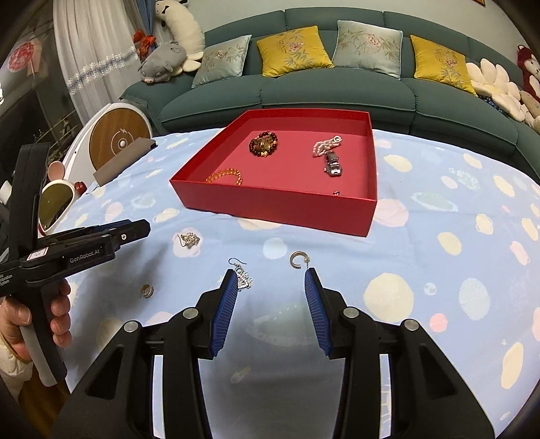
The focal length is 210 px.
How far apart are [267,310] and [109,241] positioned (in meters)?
0.140

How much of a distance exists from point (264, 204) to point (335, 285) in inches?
4.21

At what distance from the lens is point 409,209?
0.209m

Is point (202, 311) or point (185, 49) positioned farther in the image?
point (185, 49)

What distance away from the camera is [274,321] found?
0.158 meters

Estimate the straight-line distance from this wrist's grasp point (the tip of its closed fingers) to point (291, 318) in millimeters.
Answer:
56

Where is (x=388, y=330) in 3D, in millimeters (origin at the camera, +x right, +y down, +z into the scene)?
(47, 44, 64)

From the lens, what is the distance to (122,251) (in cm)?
24.3

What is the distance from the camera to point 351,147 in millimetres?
315

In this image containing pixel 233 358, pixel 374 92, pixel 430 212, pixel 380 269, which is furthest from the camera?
pixel 374 92

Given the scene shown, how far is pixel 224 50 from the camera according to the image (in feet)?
3.460

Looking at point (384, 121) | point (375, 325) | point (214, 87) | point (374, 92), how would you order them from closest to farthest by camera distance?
1. point (375, 325)
2. point (374, 92)
3. point (384, 121)
4. point (214, 87)

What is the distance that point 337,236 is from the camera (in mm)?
204

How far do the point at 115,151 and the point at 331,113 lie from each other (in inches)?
46.04

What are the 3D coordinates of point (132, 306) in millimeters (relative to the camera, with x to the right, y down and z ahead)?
(-156, 99, 182)

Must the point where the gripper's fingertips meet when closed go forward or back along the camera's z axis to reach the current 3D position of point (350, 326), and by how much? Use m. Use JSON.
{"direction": "back", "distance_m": 0.062}

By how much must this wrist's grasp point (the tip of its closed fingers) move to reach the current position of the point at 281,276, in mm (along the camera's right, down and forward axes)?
(10, 16, 57)

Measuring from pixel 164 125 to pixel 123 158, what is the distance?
0.811 meters

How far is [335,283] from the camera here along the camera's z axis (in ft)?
0.561

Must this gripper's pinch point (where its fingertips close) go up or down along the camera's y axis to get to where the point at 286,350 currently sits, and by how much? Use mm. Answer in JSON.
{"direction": "down", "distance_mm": 66}

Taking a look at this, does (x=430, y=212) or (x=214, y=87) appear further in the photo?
(x=214, y=87)

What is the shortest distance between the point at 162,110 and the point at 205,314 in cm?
142.2

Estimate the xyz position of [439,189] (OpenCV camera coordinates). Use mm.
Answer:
(240, -42, 219)

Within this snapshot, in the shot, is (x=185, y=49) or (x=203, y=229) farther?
(x=185, y=49)

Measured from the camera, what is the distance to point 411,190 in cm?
22.7

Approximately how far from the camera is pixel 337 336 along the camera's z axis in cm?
6.4

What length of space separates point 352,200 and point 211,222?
0.165m
